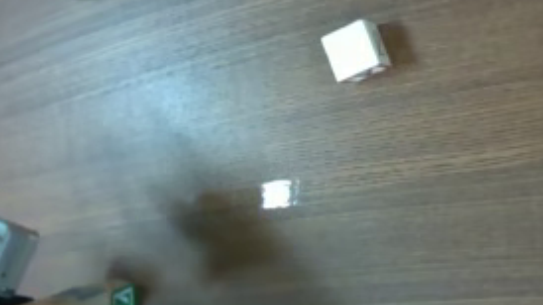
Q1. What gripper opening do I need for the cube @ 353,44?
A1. 35 millimetres

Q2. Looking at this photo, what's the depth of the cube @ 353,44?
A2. 404 millimetres

